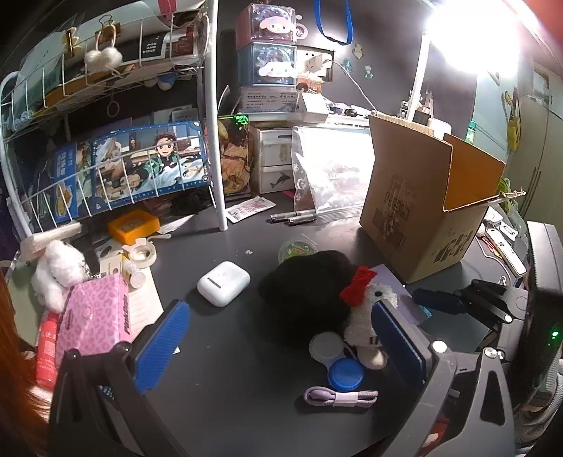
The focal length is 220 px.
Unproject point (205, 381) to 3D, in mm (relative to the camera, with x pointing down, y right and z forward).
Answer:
(124, -64, 148)

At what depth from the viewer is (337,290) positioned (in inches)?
6.98

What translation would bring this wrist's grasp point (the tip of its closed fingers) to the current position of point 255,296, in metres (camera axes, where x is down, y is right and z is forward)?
(0.028, -0.026, 0.096)

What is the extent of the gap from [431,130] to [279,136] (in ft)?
0.908

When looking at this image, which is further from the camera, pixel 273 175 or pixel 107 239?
pixel 273 175

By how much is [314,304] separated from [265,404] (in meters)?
0.097

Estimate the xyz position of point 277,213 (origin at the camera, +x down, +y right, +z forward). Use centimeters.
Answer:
(-4.1, -0.4, 35.5)

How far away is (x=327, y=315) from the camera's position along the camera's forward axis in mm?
175

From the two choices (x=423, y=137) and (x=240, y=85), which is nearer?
(x=423, y=137)

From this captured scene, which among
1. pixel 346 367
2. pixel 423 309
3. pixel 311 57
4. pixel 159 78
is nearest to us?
pixel 346 367

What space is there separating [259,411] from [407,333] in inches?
5.36

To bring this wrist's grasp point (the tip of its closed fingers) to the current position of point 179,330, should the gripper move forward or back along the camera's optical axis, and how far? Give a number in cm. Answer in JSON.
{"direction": "back", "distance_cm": 3.8}

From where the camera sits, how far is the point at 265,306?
21.6 cm

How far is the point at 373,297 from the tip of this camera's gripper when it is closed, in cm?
8.1

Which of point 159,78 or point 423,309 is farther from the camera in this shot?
point 159,78

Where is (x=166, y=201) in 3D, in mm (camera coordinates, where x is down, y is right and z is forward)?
(-64, -205, 346)

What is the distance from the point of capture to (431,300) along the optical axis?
0.591 ft

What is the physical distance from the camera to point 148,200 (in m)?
0.344

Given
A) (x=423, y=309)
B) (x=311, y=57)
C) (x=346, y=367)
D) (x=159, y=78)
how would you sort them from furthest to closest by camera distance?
(x=311, y=57) > (x=159, y=78) > (x=423, y=309) > (x=346, y=367)

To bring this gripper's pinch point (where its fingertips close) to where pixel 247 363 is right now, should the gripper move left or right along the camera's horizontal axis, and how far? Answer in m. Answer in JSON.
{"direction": "left", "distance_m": 0.028}

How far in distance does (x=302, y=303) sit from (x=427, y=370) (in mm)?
130

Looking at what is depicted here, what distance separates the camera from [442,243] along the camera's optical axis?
199 millimetres

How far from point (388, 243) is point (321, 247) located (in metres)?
0.094

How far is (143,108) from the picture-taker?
1.113ft

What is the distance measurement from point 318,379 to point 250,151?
34.9cm

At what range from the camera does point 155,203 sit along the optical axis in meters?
0.345

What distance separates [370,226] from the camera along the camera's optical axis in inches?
11.98
